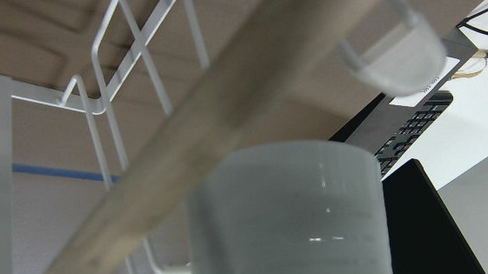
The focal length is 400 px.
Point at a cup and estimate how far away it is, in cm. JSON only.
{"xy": [292, 272], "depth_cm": 10.3}
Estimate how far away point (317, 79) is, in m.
0.348
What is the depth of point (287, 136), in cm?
40.3
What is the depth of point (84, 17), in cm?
23.2
